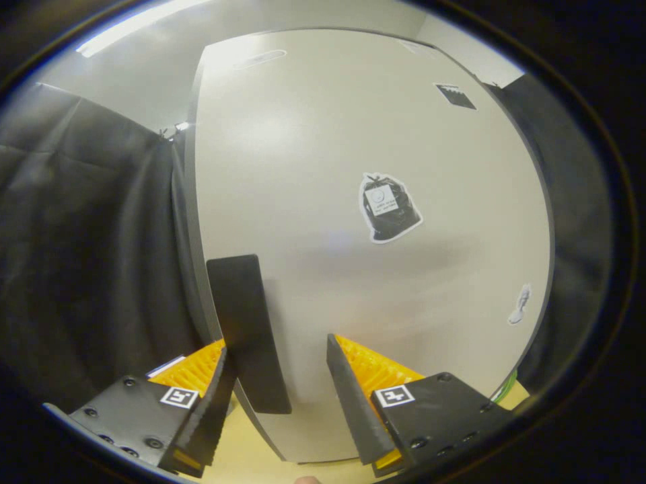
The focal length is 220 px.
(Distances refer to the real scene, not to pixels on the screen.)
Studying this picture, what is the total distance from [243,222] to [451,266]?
6.95 inches

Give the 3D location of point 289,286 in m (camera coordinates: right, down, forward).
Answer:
(-0.024, 0.037, 0.156)

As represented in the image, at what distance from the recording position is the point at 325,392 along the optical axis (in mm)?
151

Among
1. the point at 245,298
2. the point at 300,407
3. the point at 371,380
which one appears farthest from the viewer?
the point at 300,407

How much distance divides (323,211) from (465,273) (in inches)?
5.61

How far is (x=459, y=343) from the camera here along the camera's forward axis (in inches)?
6.50

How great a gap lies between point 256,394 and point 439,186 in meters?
0.242

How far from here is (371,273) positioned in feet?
0.529

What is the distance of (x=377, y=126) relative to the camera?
0.173 m

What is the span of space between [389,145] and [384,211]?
7.1 cm

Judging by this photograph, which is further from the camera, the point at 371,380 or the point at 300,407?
the point at 300,407

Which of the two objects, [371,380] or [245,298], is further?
[245,298]

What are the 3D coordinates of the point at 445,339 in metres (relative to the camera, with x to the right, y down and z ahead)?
(0.119, 0.100, 0.164)

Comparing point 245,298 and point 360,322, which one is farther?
point 360,322

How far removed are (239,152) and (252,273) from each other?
12.0cm

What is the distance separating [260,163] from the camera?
0.161m

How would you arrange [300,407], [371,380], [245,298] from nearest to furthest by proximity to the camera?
[371,380], [245,298], [300,407]

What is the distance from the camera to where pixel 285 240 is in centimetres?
15.8

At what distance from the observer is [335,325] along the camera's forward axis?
0.513 ft

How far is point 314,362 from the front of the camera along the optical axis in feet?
0.502

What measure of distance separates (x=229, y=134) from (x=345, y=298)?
0.611ft

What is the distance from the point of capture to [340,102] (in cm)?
17.2

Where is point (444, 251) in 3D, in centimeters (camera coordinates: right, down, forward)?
(10.4, 0.8, 16.8)
